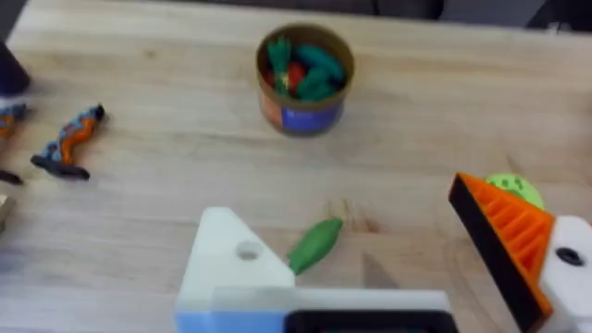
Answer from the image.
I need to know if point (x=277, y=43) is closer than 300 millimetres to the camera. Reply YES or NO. NO
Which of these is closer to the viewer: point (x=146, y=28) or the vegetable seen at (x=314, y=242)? The vegetable seen at (x=314, y=242) is closer.
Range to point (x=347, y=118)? Point (x=347, y=118) sits about 540 millimetres away.
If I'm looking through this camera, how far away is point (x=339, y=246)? Its depth is about 451 millimetres.
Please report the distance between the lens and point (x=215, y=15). I'd estimate 622 millimetres.
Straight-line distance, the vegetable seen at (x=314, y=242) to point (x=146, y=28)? It comes to 484 millimetres.
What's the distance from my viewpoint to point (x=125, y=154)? The depth is 495 millimetres.
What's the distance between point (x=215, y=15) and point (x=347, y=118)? roughly 318 millimetres
